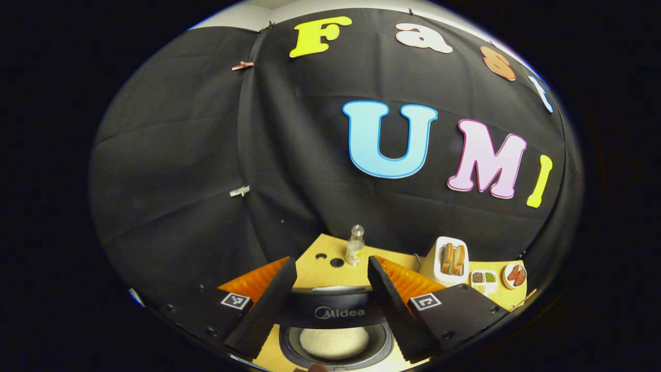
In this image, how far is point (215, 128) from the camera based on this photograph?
53.2 centimetres

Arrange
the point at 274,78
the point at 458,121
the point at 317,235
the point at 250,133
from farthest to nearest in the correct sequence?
the point at 317,235
the point at 250,133
the point at 274,78
the point at 458,121

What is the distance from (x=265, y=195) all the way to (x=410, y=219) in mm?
664

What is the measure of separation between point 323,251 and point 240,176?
0.55 meters

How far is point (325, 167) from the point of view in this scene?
0.63 metres

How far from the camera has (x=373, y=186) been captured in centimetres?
59.9

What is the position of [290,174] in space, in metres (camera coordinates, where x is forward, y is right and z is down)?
(0.696, -0.175, -0.073)

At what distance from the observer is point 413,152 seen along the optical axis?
1.629 ft

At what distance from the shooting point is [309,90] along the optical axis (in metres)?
0.53

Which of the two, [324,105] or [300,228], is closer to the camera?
[324,105]

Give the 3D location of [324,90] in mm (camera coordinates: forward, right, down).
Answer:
(514, -26, -420)

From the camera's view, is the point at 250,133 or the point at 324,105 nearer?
the point at 324,105

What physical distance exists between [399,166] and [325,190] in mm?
309

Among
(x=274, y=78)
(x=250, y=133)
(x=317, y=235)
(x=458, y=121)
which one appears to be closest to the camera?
(x=458, y=121)

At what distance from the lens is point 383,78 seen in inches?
16.68

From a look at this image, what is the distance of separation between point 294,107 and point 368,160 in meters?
0.38

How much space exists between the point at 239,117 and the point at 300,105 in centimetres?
31.2

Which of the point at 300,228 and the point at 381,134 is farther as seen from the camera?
the point at 300,228

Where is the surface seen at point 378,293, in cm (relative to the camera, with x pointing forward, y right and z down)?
(10.2, 3.8, 9.3)

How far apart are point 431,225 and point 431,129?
410 mm

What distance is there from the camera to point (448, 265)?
1.068 feet

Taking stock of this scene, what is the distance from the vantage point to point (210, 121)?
49.9 cm

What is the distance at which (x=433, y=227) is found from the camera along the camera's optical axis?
0.56m
